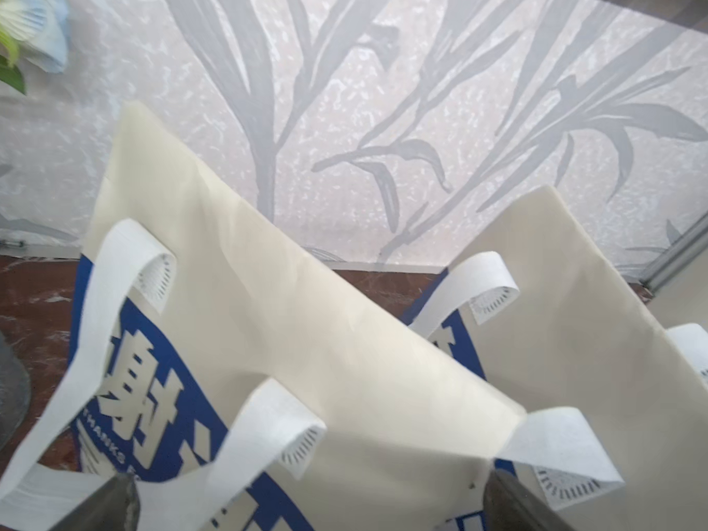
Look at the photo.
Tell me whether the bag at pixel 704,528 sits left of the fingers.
No.
